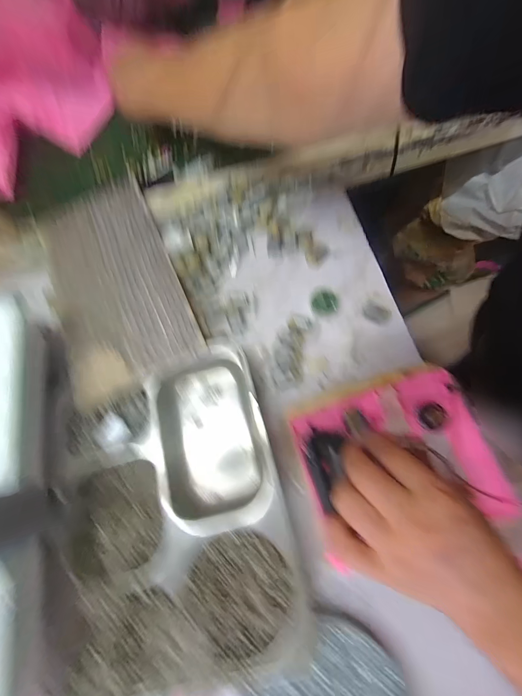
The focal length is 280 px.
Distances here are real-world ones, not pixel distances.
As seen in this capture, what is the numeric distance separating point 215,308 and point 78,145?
396 millimetres

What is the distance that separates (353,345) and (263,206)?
0.698 feet

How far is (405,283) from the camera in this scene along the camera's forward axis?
0.915 metres

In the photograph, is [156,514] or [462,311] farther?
[462,311]

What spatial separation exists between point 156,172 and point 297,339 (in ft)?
1.172

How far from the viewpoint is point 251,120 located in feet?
0.876

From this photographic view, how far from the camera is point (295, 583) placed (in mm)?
240

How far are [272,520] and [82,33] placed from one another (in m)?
0.794

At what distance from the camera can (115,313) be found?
0.319m

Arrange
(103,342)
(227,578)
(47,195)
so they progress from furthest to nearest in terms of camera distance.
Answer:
(47,195) > (103,342) > (227,578)

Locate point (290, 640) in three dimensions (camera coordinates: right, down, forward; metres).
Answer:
(0.024, 0.243, 0.232)

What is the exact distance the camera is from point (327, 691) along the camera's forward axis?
0.236 metres

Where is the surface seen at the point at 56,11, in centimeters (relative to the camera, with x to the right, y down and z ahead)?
(-34.0, -55.9, 46.5)

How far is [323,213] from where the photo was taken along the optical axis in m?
0.391

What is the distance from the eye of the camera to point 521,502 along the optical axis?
0.238 m

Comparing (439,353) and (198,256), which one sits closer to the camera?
(198,256)

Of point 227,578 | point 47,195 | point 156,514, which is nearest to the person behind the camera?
point 227,578

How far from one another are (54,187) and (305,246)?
0.523 meters

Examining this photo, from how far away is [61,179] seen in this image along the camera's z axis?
0.539 metres

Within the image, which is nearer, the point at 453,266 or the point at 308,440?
the point at 308,440

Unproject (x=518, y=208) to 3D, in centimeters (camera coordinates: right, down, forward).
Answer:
(46.0, -24.9, 50.0)

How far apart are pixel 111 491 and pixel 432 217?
0.735 meters

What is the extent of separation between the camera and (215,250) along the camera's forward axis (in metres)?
0.363
